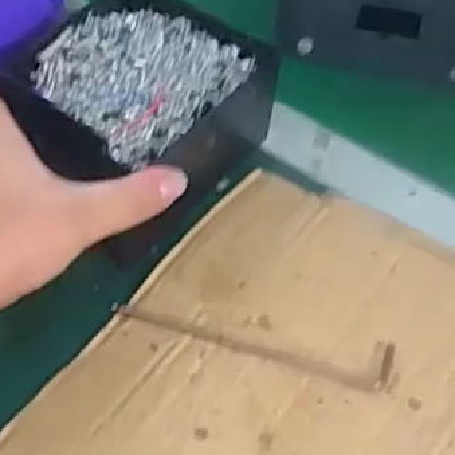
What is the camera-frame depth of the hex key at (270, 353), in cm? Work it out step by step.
Opposite edges: (113, 313), (394, 353)
True size across the view ~ 14.5 cm
Apparent size = sqrt((394 - 113)**2 + (353 - 313)**2) = 284 px
Focal length ~ 750 px
Depth = focal length * true size / apparent size = 750 * 14.5 / 284 = 38.3 cm
